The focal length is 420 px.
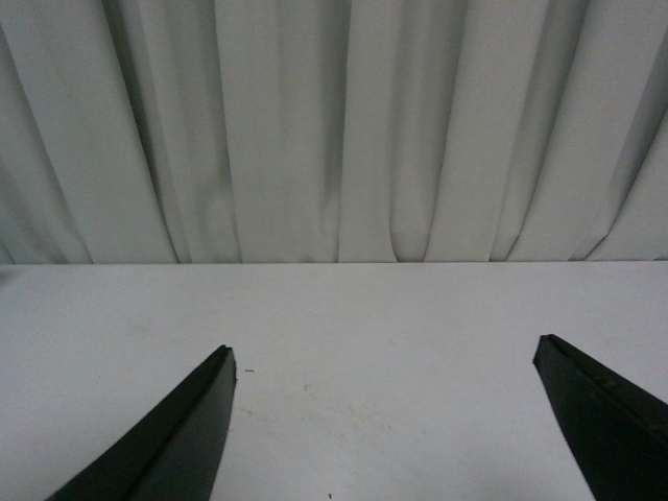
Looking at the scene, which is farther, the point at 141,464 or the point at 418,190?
the point at 418,190

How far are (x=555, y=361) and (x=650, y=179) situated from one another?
554 mm

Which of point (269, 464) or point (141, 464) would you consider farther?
point (269, 464)

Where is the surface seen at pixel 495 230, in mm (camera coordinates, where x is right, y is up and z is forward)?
(219, 35, 564)

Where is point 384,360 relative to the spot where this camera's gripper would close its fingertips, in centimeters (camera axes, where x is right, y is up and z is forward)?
(4.6, -9.1, 34.7)

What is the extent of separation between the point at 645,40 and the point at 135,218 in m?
0.628

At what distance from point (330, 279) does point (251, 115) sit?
241mm

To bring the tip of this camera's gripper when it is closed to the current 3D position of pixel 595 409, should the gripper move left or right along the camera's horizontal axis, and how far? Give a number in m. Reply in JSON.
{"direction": "right", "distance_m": 0.043}

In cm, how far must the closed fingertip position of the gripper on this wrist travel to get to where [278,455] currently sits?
29.6

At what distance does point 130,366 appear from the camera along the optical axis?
44.3 cm

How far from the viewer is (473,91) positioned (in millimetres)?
446

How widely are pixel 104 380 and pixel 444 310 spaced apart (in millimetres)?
392

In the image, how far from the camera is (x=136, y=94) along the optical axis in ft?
1.619

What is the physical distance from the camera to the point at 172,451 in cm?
7.0

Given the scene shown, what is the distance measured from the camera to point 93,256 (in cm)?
61.1

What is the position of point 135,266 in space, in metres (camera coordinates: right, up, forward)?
(-0.298, -0.017, 0.619)

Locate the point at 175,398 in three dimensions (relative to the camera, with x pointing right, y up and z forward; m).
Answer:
(-0.030, -0.027, 0.079)

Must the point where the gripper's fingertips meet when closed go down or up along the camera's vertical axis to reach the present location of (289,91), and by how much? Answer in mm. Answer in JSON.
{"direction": "up", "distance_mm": 207}

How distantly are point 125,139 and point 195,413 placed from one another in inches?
19.92

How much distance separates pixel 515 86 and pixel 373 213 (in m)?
0.219

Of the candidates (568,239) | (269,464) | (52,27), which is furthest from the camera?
(568,239)

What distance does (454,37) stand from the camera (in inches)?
17.35

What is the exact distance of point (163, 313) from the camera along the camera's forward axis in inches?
20.53

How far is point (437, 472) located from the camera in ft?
1.102

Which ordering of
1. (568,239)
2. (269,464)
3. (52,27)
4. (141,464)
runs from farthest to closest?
(568,239)
(52,27)
(269,464)
(141,464)

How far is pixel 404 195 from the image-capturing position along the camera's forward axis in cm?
54.6

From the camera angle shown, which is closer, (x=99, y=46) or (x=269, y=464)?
(x=269, y=464)
